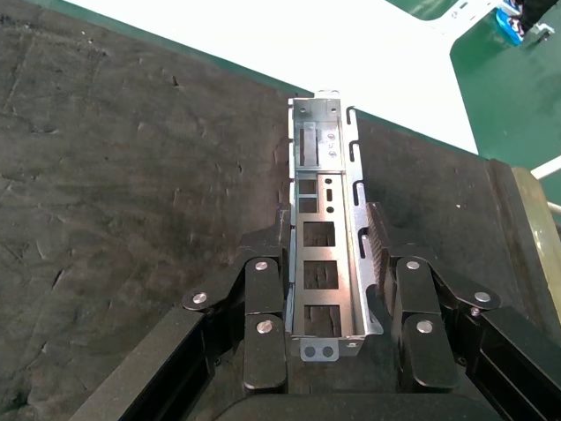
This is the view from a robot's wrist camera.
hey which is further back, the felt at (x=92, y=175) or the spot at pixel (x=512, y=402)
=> The felt at (x=92, y=175) sits farther back.
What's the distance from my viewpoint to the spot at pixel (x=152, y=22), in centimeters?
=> Roughly 28.4 centimeters.
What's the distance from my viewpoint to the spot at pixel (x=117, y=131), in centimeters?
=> The spot at pixel (x=117, y=131) sits about 16.9 centimeters away.
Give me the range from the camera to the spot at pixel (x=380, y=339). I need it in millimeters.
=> I'd estimate 196 millimeters.
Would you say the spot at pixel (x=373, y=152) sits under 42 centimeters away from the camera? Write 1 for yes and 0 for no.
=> 1
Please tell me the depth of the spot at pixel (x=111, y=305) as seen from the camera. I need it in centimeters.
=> 14.1 centimeters or so.
